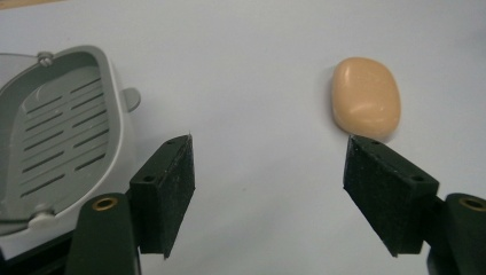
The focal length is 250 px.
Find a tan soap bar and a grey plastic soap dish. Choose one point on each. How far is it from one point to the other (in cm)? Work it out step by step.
Tan soap bar: pixel (367, 107), depth ~ 19.9 cm
Grey plastic soap dish: pixel (68, 162), depth ~ 14.1 cm
Offset in the image plane ~ 20.3 cm
Depth offset = 19.9 - 14.1 = 5.8 cm
Distance = sqrt(offset in the image plane**2 + depth offset**2) = sqrt(20.3**2 + 5.8**2) = 21.1 cm
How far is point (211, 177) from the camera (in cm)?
17.8
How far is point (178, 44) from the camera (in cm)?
27.1
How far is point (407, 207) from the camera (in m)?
0.069
